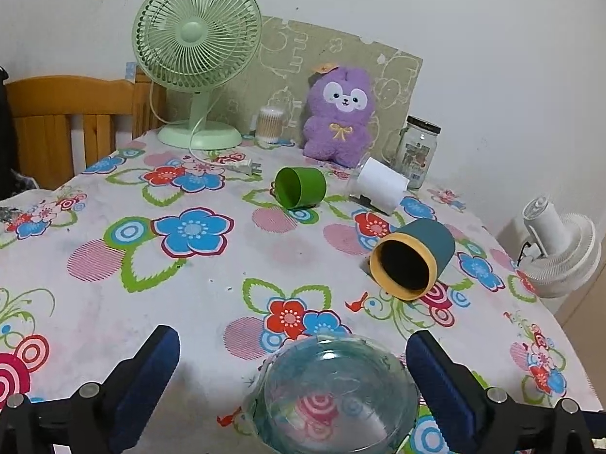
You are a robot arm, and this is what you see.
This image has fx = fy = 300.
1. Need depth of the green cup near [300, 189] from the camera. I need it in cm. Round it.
39 centimetres
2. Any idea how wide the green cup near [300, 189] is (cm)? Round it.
7 centimetres
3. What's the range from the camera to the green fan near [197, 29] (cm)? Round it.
35 centimetres
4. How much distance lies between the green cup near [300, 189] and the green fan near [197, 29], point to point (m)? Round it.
0.30 metres
